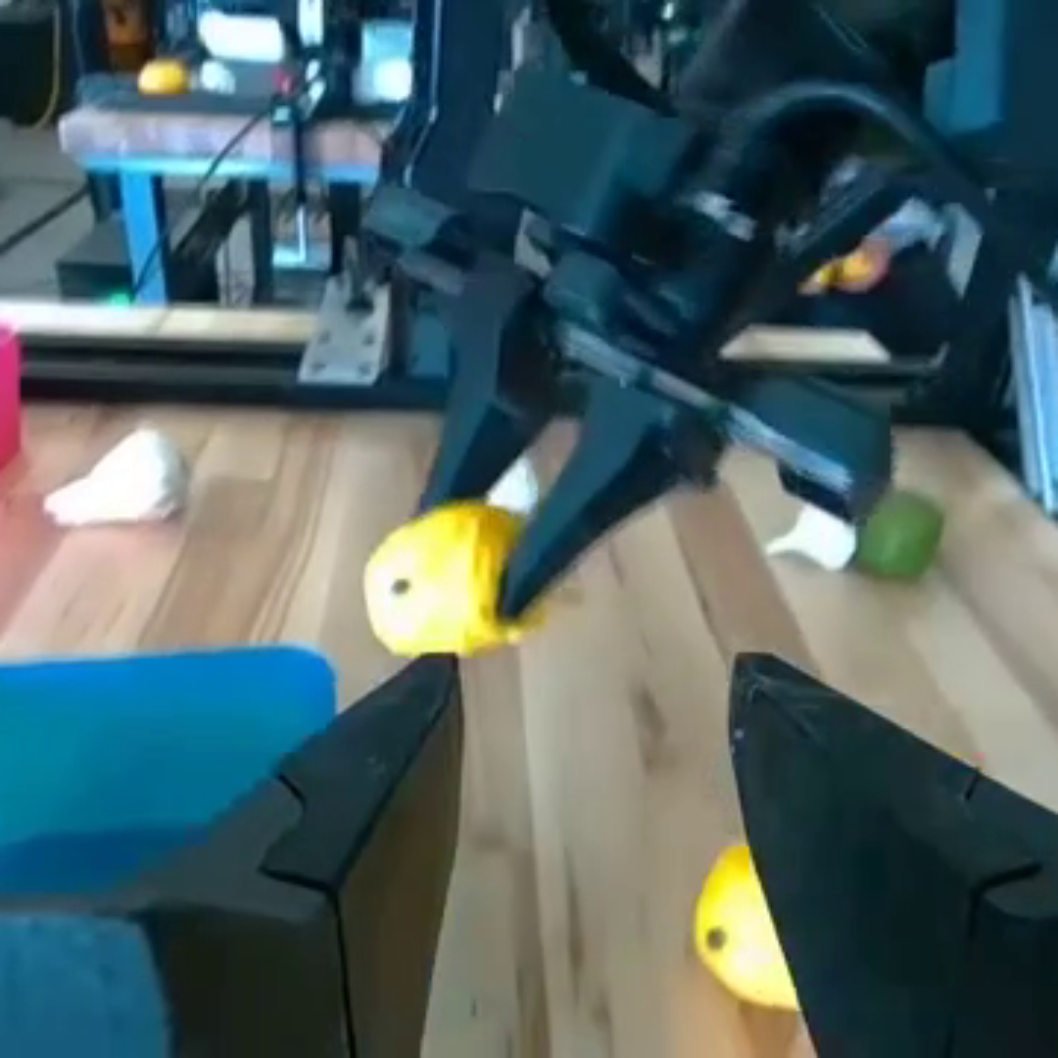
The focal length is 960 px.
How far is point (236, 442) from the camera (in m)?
0.567
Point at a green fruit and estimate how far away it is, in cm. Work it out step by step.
Pixel: (903, 530)
Endpoints: (893, 576), (907, 492)
Span in the image = √((907 - 893)² + (576 - 492)²) = 85 px
Physical span ≈ 4.2 cm
Distance from the camera = focal length · physical span / span in the image = 960 · 4.2 / 85 = 47.4 cm
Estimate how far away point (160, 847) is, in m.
0.316
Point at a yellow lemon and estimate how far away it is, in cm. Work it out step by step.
Pixel: (439, 559)
Endpoints: (364, 590), (502, 574)
Span in the image = √((502 - 364)² + (590 - 574)²) = 139 px
Physical span ≈ 4.2 cm
Distance from the camera = focal length · physical span / span in the image = 960 · 4.2 / 139 = 29.0 cm
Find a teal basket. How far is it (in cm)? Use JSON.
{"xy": [60, 768], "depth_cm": 30.8}
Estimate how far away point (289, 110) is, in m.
1.510
